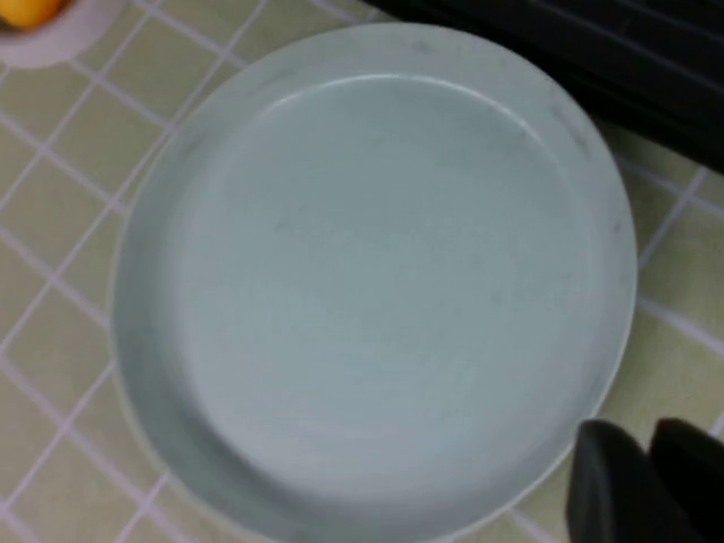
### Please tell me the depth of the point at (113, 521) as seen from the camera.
Around 10.5 inches.

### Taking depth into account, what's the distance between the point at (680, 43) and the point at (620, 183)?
Around 2.0 inches.

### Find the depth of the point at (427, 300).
Around 10.4 inches.

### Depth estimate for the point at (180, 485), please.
Around 10.3 inches.

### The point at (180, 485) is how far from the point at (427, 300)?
Around 4.7 inches.

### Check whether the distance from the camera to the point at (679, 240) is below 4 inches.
No.

